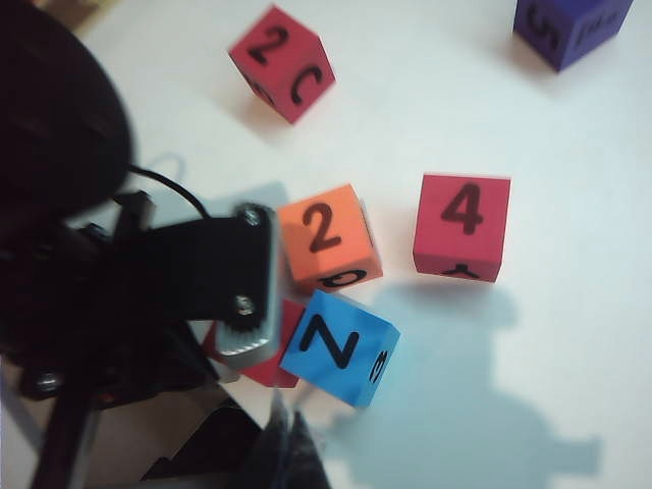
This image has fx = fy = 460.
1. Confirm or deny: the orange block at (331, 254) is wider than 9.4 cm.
no
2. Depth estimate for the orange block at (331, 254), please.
~27.9 cm
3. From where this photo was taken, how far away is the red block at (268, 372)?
~27.5 cm
